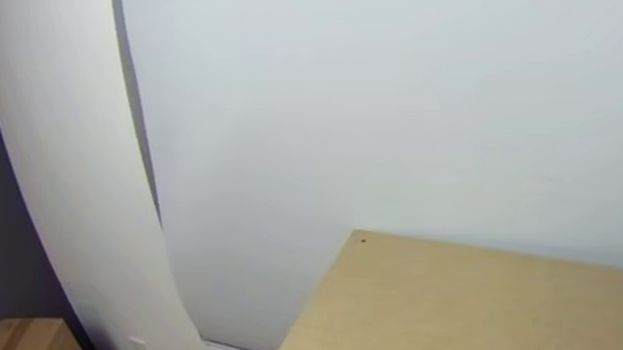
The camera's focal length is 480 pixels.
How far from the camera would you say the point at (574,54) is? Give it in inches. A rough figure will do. 19 in or so.
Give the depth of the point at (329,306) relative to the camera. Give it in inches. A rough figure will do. Roughly 23 in from the viewpoint.
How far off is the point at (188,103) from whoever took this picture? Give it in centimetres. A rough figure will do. That's 77 cm.
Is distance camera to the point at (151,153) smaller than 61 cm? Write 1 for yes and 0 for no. 0
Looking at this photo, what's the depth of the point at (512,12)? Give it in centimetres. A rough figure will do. Somewhere near 51 cm.
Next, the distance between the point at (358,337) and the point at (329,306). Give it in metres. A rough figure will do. About 0.07 m, straight-line.
